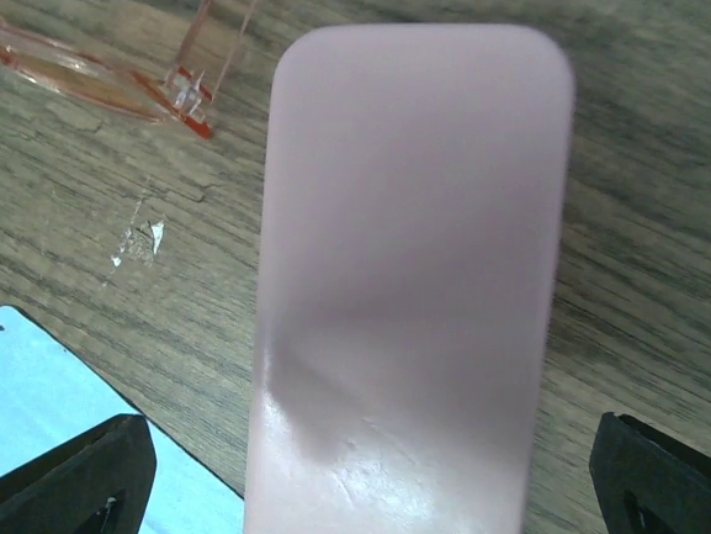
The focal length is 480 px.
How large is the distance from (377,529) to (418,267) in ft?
0.207

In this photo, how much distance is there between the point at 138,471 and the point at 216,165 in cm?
9.1

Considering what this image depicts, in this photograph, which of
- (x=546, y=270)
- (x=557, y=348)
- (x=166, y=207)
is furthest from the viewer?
(x=166, y=207)

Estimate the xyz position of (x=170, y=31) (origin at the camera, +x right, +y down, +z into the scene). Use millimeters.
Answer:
(-58, -74, 152)

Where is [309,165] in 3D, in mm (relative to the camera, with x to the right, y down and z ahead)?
(-11, -24, 112)

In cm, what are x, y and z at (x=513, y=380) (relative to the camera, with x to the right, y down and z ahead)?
(3.4, 2.5, 10.4)

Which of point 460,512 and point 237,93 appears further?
point 237,93

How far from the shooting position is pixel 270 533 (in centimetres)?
12.0

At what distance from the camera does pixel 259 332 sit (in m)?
0.119

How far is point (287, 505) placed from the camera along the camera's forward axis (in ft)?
0.387

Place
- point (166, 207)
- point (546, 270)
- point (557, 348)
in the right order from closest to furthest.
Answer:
point (546, 270)
point (557, 348)
point (166, 207)

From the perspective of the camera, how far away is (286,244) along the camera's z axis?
11.5 cm

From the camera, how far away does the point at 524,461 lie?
0.105 metres

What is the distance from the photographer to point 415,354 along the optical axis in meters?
0.108

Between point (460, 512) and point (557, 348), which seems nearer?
point (460, 512)

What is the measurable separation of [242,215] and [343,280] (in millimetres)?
54

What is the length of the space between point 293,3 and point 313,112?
0.053 m

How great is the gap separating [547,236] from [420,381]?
42 mm

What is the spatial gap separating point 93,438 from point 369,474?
60mm

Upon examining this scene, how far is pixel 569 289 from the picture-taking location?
0.129 meters

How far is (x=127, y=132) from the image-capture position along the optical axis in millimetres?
158

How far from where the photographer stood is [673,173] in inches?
4.75

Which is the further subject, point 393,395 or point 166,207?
point 166,207
